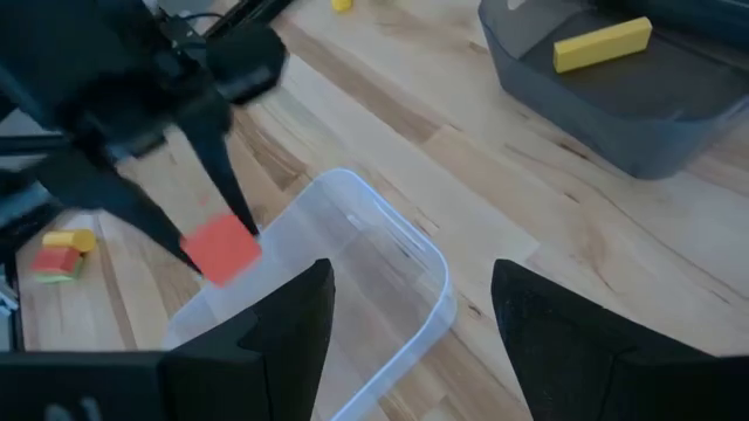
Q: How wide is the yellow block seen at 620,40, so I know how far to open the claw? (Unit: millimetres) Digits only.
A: 27
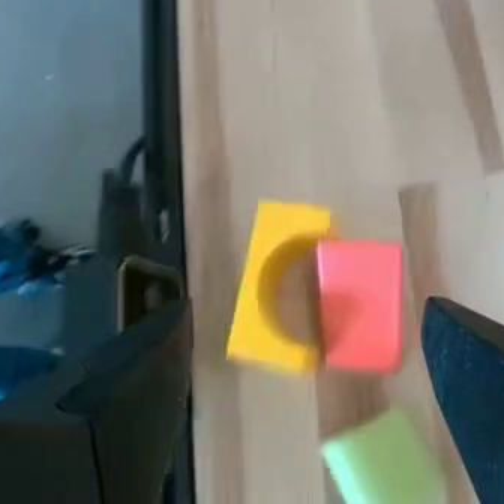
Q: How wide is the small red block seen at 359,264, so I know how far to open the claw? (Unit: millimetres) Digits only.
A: 30
